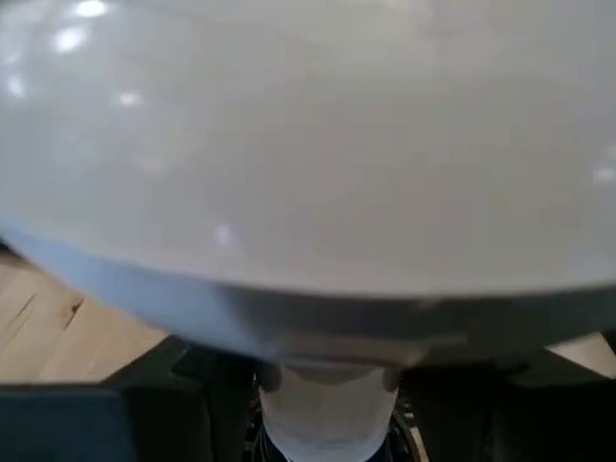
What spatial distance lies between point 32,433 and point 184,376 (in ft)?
0.085

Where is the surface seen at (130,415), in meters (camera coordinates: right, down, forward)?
(-0.016, 0.017, 0.036)

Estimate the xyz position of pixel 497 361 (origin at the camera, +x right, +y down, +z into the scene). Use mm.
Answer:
(28, 19, 63)

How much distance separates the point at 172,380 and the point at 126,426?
2.1cm

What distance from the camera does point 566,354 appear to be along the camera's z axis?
413 millimetres

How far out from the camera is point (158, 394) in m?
0.044

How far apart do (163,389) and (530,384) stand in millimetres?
48

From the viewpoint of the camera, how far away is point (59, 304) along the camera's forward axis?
40.8cm

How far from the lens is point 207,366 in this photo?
62 mm

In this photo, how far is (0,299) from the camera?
0.404 m

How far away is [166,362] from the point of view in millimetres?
61

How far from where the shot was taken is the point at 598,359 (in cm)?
41.0

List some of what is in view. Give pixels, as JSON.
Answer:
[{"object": "lightbulb", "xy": [322, 153]}]

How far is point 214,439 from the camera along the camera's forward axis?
63 mm
